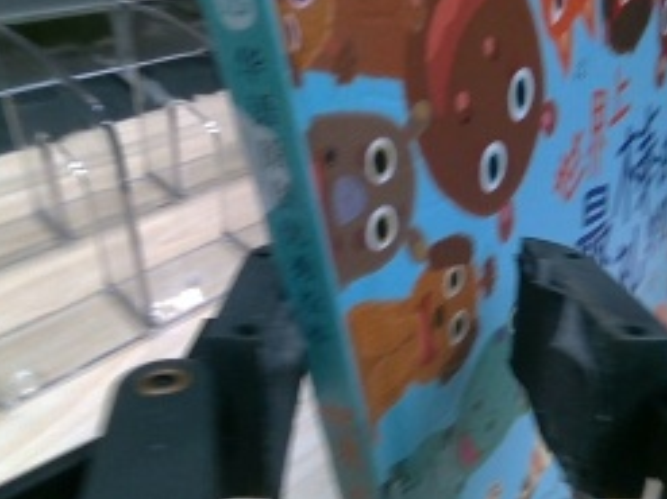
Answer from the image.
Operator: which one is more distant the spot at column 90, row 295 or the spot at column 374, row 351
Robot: spot at column 90, row 295
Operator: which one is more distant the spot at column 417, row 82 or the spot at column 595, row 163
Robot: spot at column 595, row 163
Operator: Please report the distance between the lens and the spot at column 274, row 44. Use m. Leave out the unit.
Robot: 0.065
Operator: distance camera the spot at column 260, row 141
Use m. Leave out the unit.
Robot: 0.073
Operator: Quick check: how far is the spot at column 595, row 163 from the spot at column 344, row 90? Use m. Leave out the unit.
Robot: 0.108
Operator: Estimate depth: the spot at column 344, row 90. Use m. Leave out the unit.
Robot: 0.073
